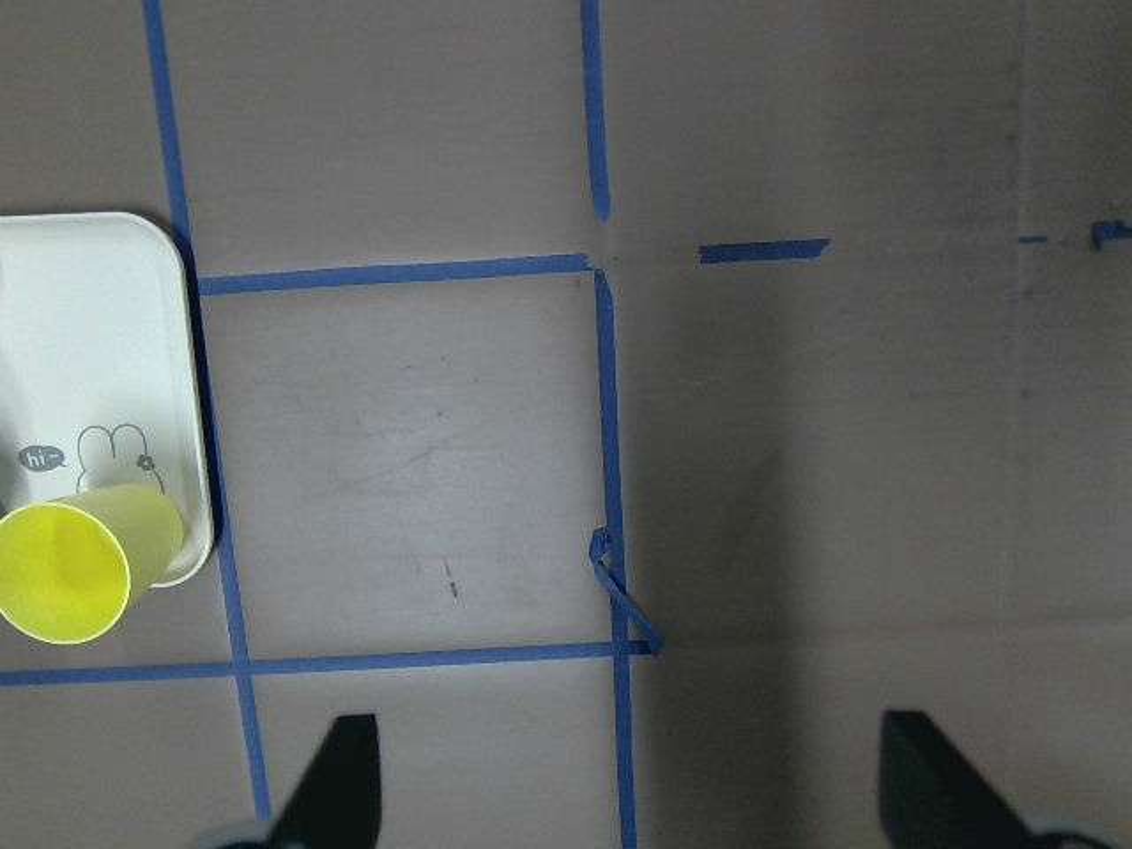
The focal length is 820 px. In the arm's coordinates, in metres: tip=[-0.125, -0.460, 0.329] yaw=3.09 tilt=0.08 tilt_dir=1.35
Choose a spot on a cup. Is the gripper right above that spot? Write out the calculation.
Cup: pixel (84, 552)
Where the gripper would land: (598, 422)
Offset right in the image: about -0.302 m
Offset up in the image: about -0.072 m
Image right, in the arm's axes = (cos(yaw), sin(yaw)) = (cos(3.09), sin(3.09)) = (-0.999, 0.052)
Image up, in the arm's axes = (-sin(yaw), cos(yaw)) = (-0.052, -0.999)
Move = offset right * image right + offset up * image up = -0.302 * (-0.999, 0.052) + (-0.072) * (-0.052, -0.999) = (0.305, 0.056) m
Goal = tip + move = (-0.125, -0.460) + (0.305, 0.056) = (0.180, -0.404) m
Distance to move = sqrt(0.305^2 + 0.056^2) = 0.310 m
Lined up (within 0.02 m)? 0.310 >= 0.02, so no
